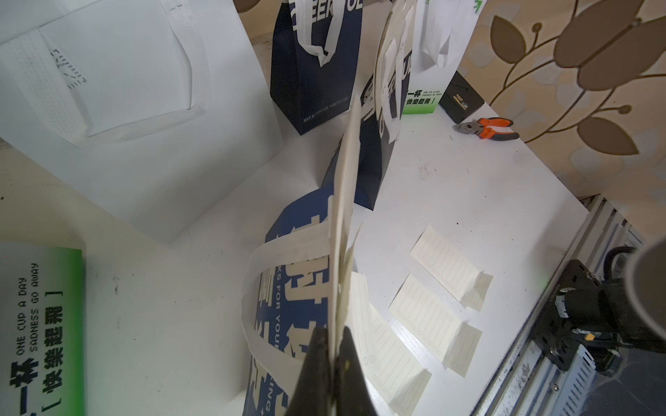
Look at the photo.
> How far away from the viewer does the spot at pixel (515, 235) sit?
Around 45.2 cm.
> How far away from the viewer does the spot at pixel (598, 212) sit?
Around 52.4 cm.
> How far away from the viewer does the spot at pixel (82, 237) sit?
Around 30.1 cm.
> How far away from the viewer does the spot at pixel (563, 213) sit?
Around 49.9 cm.
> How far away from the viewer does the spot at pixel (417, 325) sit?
Around 35.5 cm.
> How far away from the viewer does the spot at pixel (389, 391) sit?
Around 31.7 cm.
